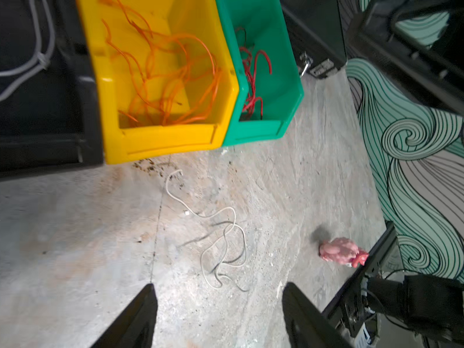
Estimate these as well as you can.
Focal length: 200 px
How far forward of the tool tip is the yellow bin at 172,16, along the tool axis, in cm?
23 centimeters.
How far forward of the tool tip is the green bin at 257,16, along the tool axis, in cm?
28 centimeters.
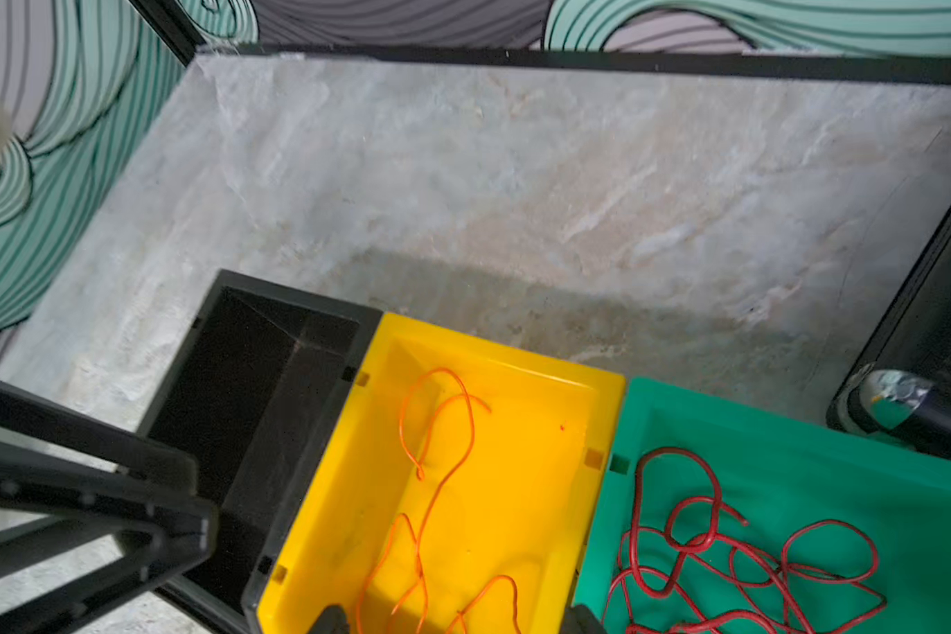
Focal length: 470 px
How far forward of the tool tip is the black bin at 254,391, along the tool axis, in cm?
22 centimeters.
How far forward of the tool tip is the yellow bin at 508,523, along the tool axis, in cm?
13 centimeters.
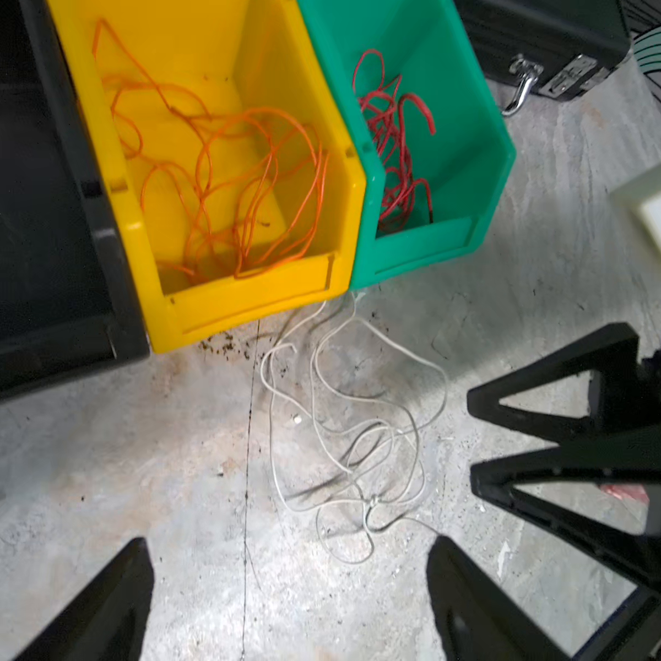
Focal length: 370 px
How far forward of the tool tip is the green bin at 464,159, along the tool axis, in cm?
23 centimeters.
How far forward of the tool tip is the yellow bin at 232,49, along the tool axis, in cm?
24 centimeters.
